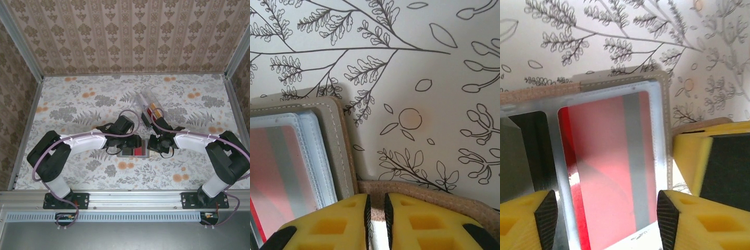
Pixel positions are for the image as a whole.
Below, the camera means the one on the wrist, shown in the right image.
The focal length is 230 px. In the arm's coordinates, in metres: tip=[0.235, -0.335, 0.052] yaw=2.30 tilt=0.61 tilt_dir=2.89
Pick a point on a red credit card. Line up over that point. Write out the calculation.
Red credit card: pixel (606, 169)
Where the gripper would land: (580, 179)
Error right in the picture ≈ 0.015 m
Error up in the picture ≈ 0.002 m
Picture right, in the arm's axes = (cos(yaw), sin(yaw)) = (cos(2.30), sin(2.30)) = (-0.666, 0.746)
Picture up, in the arm's axes = (-sin(yaw), cos(yaw)) = (-0.746, -0.666)
Move = error right × picture right + error up × picture up = 0.015 × (-0.666, 0.746) + 0.002 × (-0.746, -0.666) = (-0.011, 0.010) m
Target = tip + move = (0.235, -0.335) + (-0.011, 0.010) = (0.224, -0.325) m
Length of the move = √((-0.011)² + 0.010²) = 0.015 m
Lined up already (within 0.02 m)? 0.015 < 0.02, so yes
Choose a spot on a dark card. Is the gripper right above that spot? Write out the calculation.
Dark card: pixel (528, 147)
Where the gripper would land: (580, 179)
Error right in the picture ≈ -0.025 m
Error up in the picture ≈ 0.021 m
Picture right, in the arm's axes = (cos(yaw), sin(yaw)) = (cos(2.30), sin(2.30)) = (-0.666, 0.746)
Picture up, in the arm's axes = (-sin(yaw), cos(yaw)) = (-0.746, -0.666)
Move = error right × picture right + error up × picture up = -0.025 × (-0.666, 0.746) + 0.021 × (-0.746, -0.666) = (0.001, -0.033) m
Target = tip + move = (0.235, -0.335) + (0.001, -0.033) = (0.236, -0.368) m
Length of the move = √(0.001² + (-0.033)²) = 0.033 m
Lined up (within 0.02 m)? 0.033 ≥ 0.02, so no
